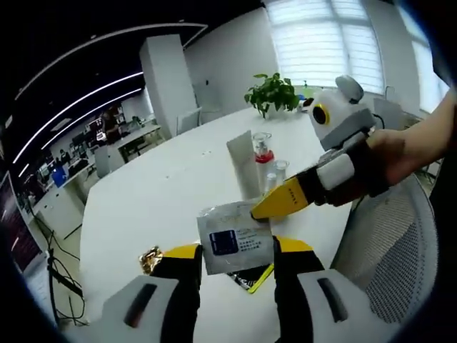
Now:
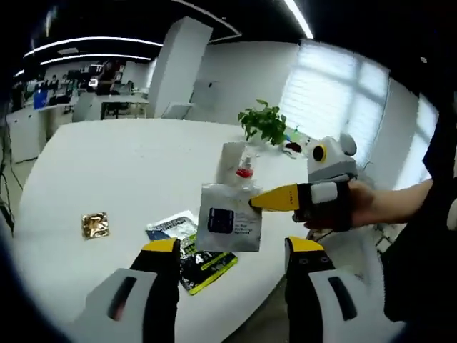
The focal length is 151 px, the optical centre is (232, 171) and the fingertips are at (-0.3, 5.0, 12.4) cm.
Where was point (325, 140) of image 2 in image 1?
[322, 97]
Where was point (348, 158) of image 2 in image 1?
[355, 108]
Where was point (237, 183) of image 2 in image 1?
[260, 172]
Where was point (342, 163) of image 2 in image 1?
[350, 118]
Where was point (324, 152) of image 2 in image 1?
[325, 112]
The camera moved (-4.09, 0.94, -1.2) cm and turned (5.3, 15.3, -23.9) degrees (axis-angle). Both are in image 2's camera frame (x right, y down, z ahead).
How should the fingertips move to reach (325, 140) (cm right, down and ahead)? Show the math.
In image 1: (322, 97)
Lens distortion: too large to triangulate
Depth by eye ≈ 19.6 cm
Right of the camera ≈ 14.4 cm
Down from the camera ≈ -4.7 cm
From the fingertips = (right, down, depth) - fingertips = (14.4, -4.7, 19.6) - (-0.3, 5.0, 12.4) = (14.7, -9.7, 7.2) cm
Is that point where the fingertips would close? no
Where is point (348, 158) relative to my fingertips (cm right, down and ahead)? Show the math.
In image 1: (355, 108)
Lens distortion: too large to triangulate
Depth by eye ≈ 17.3 cm
Right of the camera ≈ 17.0 cm
Down from the camera ≈ -1.8 cm
From the fingertips = (right, down, depth) - fingertips = (17.0, -1.8, 17.3) - (-0.3, 5.0, 12.4) = (17.3, -6.8, 4.9) cm
Is that point where the fingertips would close? no
